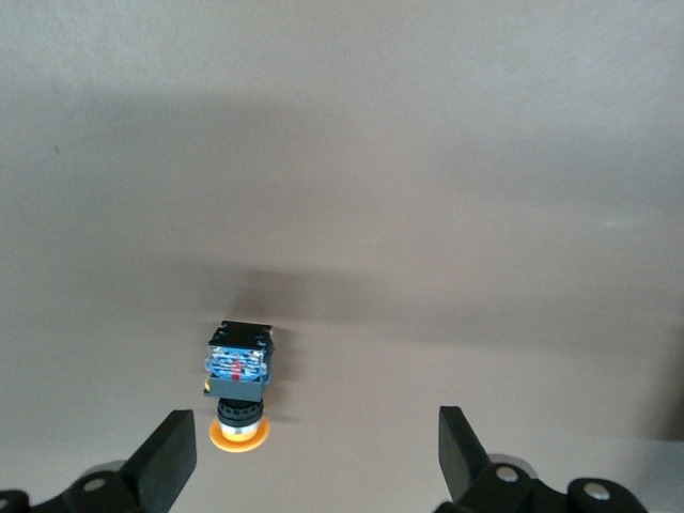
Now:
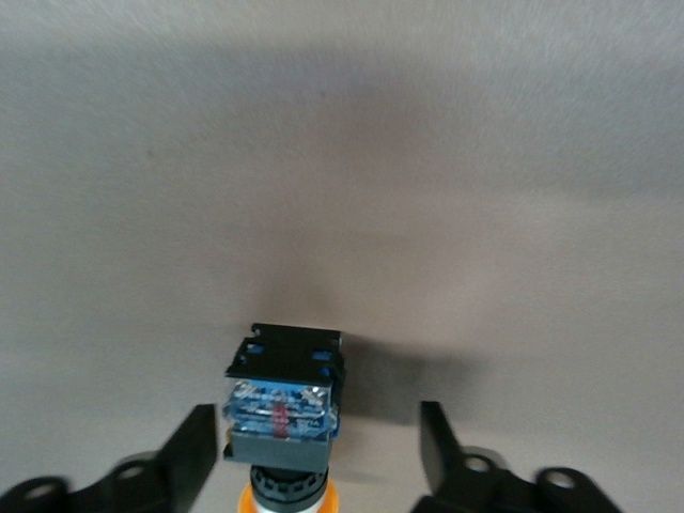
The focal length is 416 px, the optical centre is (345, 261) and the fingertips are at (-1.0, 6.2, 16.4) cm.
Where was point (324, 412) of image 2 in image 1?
[259, 364]
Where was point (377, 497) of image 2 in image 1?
[295, 432]
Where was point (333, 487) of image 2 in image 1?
[267, 421]
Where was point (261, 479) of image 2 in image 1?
[224, 407]
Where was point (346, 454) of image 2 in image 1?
[275, 402]
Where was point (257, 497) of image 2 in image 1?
[221, 419]
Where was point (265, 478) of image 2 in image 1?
[226, 407]
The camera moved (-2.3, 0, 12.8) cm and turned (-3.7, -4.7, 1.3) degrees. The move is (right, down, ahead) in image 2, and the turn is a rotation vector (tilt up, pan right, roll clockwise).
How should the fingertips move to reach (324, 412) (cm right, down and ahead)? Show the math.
In image 1: (259, 364)
Lens distortion: small
Corrected for the turn = (259, 364) rotated by (3.7, 4.7, -1.3) degrees = (297, 336)
Parallax in y = 336 - 412 = -76 px
Pixels from centre = 336 - 261 = 75 px
Depth = (focal length × move down - pixels from centre × move ahead) / parallax = (416 × 0 - 75 × 12.8) / (-76) = (0 - 960) / (-76) = -960 / (-76) = 12.6 cm
Right of the camera = (x - centre x) × depth / focal length = (324 - 345) × 12.6 / 416 = -0.6 cm
Down from the camera = (y - centre y) × depth / focal length = (412 - 261) × 12.6 / 416 = 4.6 cm
From the fingertips = (right, down, depth) - fingertips = (-0.6, 4.6, 12.6) - (-1.0, 6.2, 16.4) = (0.4, -1.6, -3.8) cm
Is that point where the fingertips would close? no
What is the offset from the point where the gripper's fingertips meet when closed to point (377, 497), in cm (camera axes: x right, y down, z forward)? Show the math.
In image 1: (295, 432)
Lens distortion: small
Corrected for the turn = (295, 432) rotated by (3.7, 4.7, -1.3) degrees = (334, 401)
Parallax in y = 401 - 497 = -96 px
Pixels from centre = 401 - 261 = 140 px
Depth = (focal length × move down - pixels from centre × move ahead) / parallax = (416 × 0 - 140 × 12.8) / (-96) = (0 - 1792) / (-96) = -1792 / (-96) = 18.7 cm
Right of the camera ≈ 1.5 cm
Down from the camera ≈ 10.8 cm
From the fingertips = (right, down, depth) - fingertips = (1.5, 10.8, 18.7) - (-1.0, 6.2, 16.4) = (2.5, 4.6, 2.3) cm
Is that point where the fingertips would close? no
